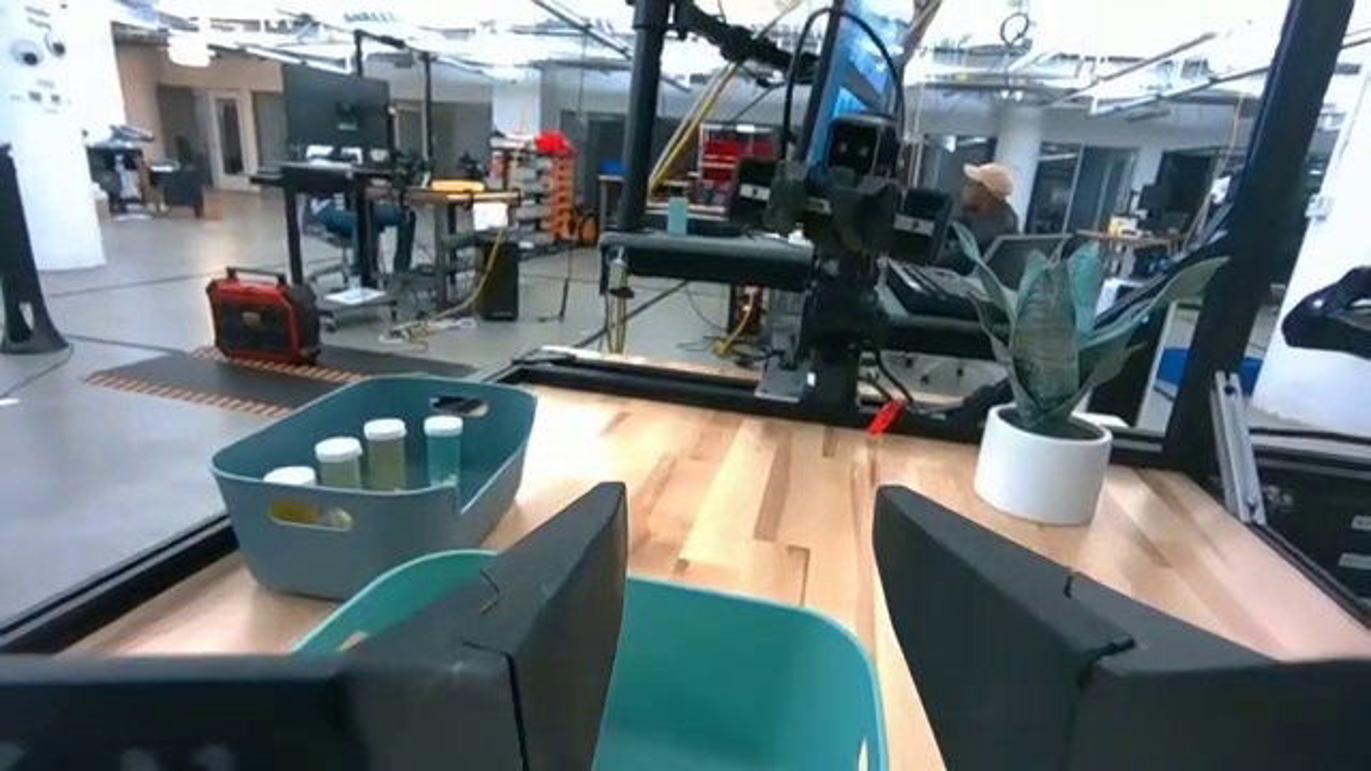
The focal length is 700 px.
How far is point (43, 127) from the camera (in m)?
3.436
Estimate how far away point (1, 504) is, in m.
1.859
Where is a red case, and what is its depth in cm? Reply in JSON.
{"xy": [264, 318], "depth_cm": 289.2}
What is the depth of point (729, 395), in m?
0.623
